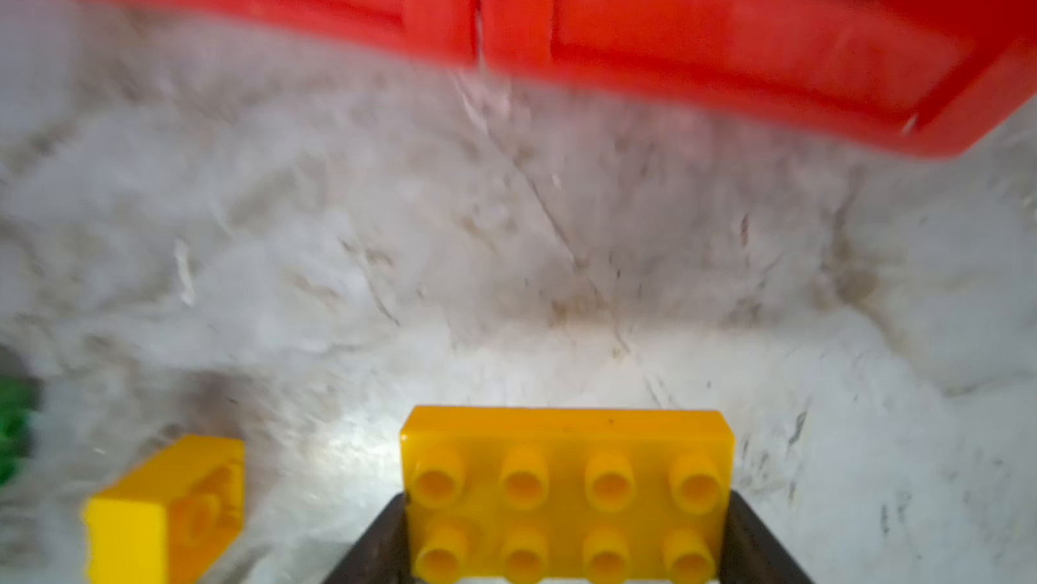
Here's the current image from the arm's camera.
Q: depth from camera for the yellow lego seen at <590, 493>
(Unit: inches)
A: Approx. 3.1 in
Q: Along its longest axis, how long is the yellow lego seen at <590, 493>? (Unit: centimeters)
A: Approx. 6.0 cm
